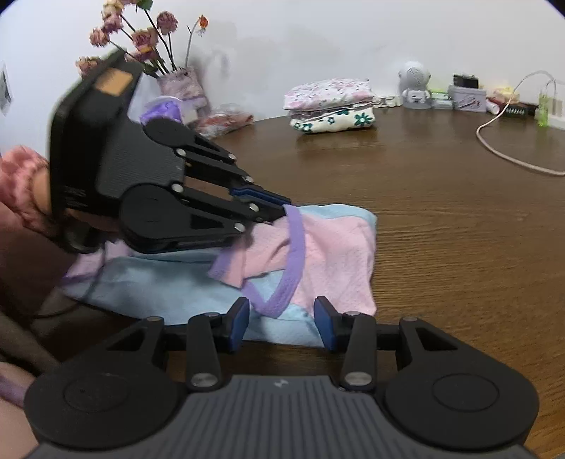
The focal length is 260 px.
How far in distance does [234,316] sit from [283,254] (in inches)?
3.49

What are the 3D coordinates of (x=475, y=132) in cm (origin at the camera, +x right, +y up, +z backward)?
(37.6, 20.7, -38.1)

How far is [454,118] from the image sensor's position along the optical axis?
46.9 centimetres

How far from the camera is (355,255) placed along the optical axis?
0.165m

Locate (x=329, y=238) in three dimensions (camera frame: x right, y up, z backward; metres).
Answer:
(0.032, 0.000, -0.178)

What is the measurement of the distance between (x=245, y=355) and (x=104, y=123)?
16.3 centimetres

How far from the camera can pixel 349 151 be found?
395 millimetres

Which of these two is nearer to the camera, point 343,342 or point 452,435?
point 452,435

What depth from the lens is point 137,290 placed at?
0.216 m

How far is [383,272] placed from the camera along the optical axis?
19.2cm

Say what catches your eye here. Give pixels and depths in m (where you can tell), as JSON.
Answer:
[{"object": "charging cable", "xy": [520, 162]}, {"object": "purple waistband", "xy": [297, 261], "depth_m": 0.167}, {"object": "brown wooden table", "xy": [459, 230], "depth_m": 0.204}]

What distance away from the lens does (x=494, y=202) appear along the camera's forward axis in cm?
21.9

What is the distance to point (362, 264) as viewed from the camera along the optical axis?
0.531ft

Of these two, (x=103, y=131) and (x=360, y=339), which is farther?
(x=103, y=131)

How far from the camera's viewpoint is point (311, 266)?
0.168 meters

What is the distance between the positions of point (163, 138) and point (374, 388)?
211 mm

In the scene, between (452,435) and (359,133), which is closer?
(452,435)

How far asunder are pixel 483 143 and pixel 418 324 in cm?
43.8
